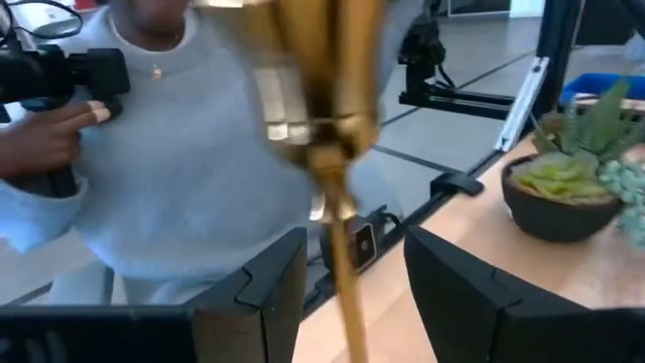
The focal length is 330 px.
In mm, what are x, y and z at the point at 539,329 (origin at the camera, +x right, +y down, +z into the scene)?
(33, 22, 49)

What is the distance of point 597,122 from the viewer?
28.8 cm

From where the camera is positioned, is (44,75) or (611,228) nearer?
(44,75)

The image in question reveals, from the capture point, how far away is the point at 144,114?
0.343 meters

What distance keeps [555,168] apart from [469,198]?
121 mm

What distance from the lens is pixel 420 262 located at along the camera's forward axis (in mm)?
92

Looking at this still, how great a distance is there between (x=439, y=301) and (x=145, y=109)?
35.7cm

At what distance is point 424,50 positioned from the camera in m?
0.641

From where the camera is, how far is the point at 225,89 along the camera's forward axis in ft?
1.206

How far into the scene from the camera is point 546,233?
30.8 centimetres

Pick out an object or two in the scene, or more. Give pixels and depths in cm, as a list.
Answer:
- green potted plant (574, 182): 28.2 cm

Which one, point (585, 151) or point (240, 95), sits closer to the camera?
point (585, 151)

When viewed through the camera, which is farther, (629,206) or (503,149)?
(503,149)

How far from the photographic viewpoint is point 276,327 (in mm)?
68

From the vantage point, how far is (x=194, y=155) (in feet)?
1.187

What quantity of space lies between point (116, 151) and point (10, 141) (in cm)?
7.9

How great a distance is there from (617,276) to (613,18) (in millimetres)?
3542

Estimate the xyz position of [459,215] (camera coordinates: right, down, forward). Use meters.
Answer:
(0.157, 0.034, 0.379)
